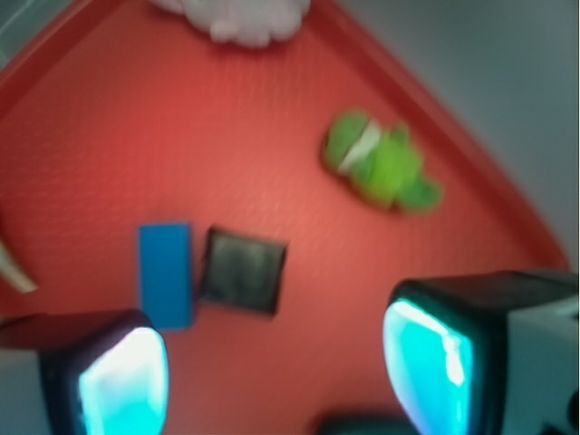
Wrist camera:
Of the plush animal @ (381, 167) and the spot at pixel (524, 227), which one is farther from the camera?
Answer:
The spot at pixel (524, 227)
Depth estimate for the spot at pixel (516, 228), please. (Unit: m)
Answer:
0.199 m
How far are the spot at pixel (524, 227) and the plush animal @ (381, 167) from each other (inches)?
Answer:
4.7 in
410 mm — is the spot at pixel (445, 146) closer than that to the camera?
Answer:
Yep
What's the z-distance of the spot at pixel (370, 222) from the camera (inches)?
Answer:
7.7 in
